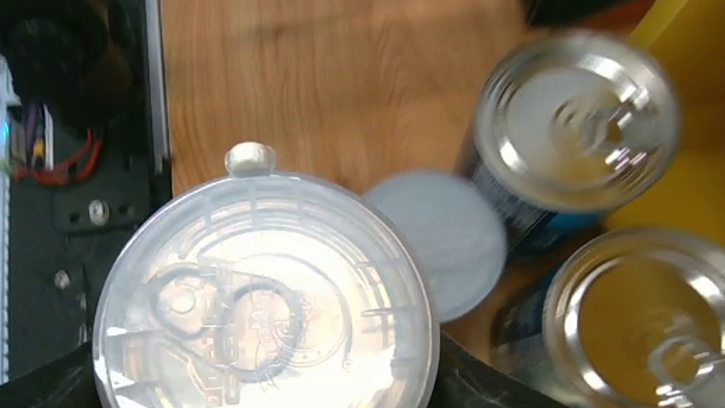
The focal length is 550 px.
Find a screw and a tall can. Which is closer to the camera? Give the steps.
Screw: pixel (99, 213), depth ≈ 36.3 cm
Tall can: pixel (574, 132), depth ≈ 23.8 cm
Comparison: 23.8 < 36.3
Answer: tall can
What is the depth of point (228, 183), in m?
0.106
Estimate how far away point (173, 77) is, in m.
0.396
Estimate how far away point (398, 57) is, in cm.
37.7
